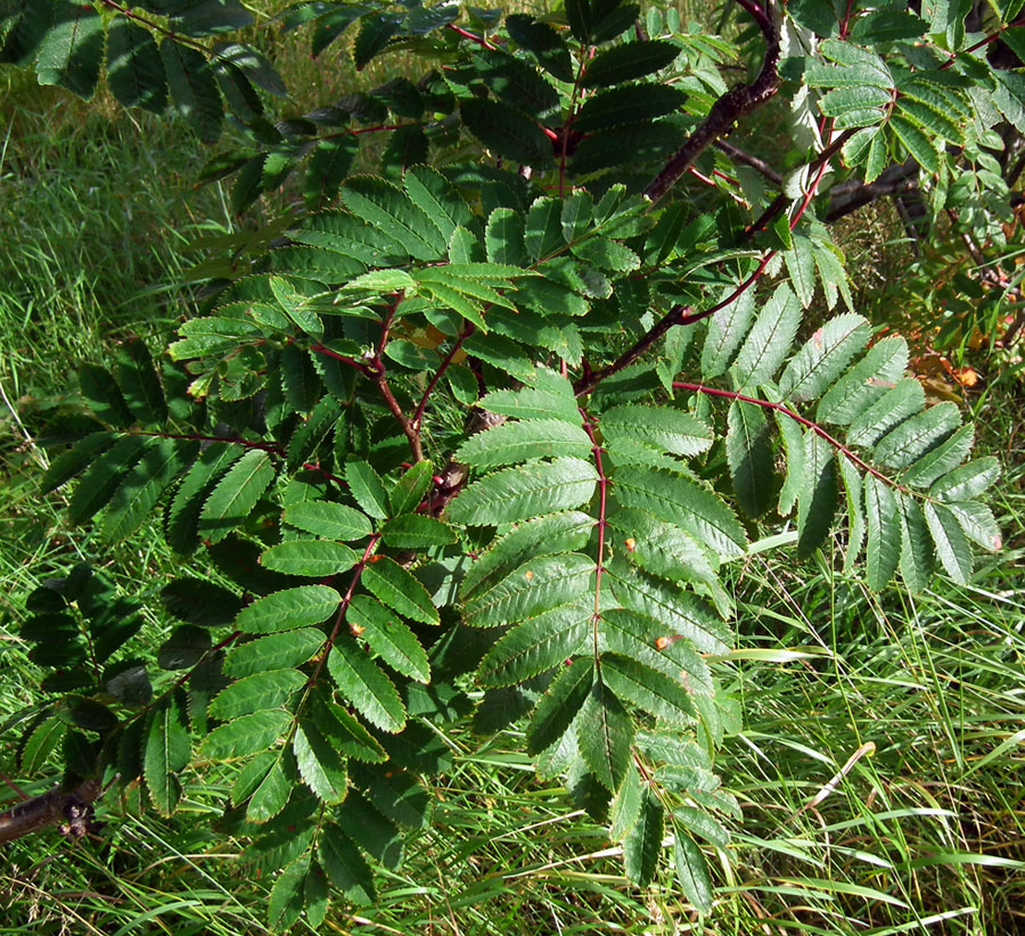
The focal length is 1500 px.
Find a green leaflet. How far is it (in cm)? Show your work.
Pixel: (525, 492)
Endpoints: (448, 511), (597, 474)
Apparent span = sqrt((597 - 448)^2 + (511 - 474)^2) = 154 px
Physical span: about 5.2 cm
Depth = focal length * physical span / apparent span = 1500 * 5.2 / 154 = 50.6 cm
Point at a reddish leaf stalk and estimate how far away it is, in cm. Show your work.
Pixel: (796, 419)
Endpoints: (673, 380), (910, 492)
Apparent span = sqrt((910 - 673)^2 + (492 - 380)^2) = 262 px
Physical span: about 10.0 cm
Depth = focal length * physical span / apparent span = 1500 * 10.0 / 262 = 57.3 cm
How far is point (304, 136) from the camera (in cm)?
64.2
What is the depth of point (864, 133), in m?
0.506
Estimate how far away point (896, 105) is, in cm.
50.5
